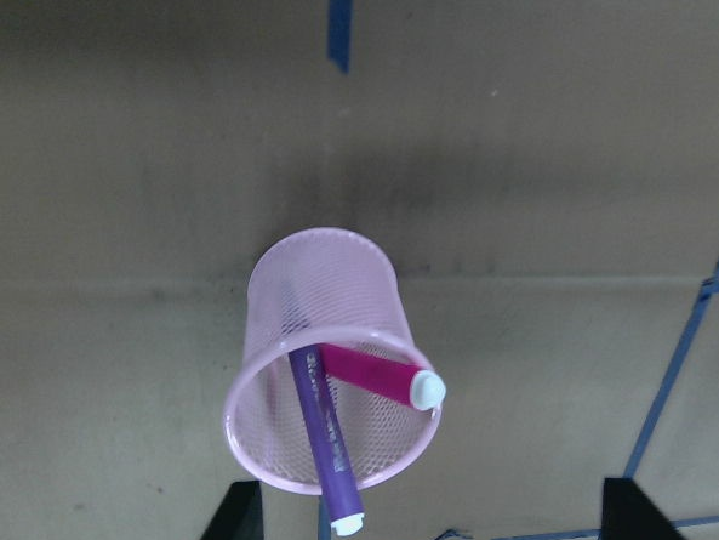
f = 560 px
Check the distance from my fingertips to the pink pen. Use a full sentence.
Measured at the fingertips, my distance to the pink pen is 0.058m.

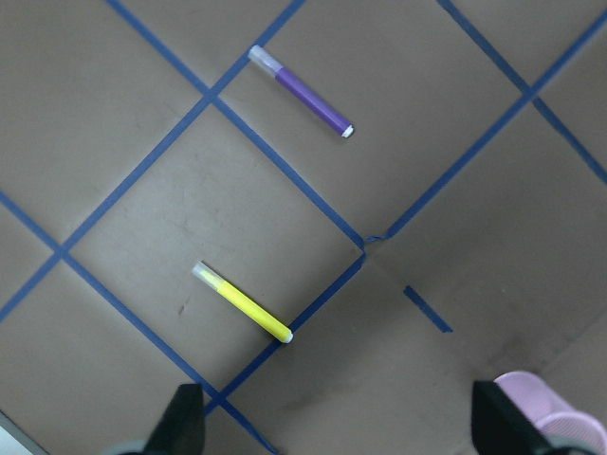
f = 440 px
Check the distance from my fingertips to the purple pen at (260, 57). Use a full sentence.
Measured at the fingertips, my distance to the purple pen is 0.378m.

